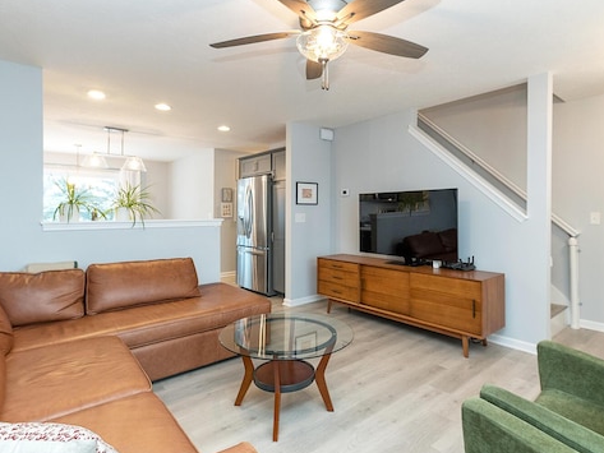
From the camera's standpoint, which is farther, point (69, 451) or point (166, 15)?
point (166, 15)

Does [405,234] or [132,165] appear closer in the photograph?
[405,234]

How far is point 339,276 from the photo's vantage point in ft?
13.8

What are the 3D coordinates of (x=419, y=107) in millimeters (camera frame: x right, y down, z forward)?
(1321, -1326, 4095)

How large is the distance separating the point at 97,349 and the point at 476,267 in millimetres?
3355

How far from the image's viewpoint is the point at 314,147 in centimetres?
495

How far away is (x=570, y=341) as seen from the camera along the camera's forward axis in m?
3.33

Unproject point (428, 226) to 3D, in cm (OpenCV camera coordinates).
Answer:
(131, 1, 369)

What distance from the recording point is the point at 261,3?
6.97ft

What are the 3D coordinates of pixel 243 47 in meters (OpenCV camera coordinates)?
(-0.43, -1.29, 2.64)

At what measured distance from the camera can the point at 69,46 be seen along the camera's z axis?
103 inches

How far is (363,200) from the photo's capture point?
4.34m

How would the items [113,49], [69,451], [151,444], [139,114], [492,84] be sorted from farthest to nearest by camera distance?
[139,114], [492,84], [113,49], [151,444], [69,451]

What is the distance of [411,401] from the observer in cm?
225

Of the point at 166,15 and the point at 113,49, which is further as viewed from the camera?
the point at 113,49

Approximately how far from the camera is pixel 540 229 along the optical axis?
10.3 feet

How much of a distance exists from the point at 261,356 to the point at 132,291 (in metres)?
1.51

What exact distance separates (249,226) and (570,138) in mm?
4119

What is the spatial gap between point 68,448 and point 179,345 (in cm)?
192

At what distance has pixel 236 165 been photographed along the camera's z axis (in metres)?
6.88

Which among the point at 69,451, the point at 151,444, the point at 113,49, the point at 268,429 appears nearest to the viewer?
the point at 69,451

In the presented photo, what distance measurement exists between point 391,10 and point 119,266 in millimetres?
2736

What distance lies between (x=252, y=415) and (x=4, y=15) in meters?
2.88
